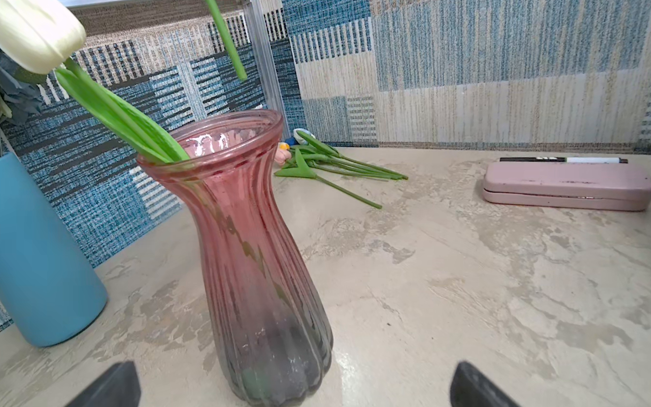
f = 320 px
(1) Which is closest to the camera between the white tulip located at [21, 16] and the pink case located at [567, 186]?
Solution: the white tulip
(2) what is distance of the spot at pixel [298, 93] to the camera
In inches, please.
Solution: 33.2 inches
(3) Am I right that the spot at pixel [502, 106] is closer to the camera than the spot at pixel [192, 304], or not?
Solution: no
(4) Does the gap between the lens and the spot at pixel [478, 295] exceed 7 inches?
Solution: yes
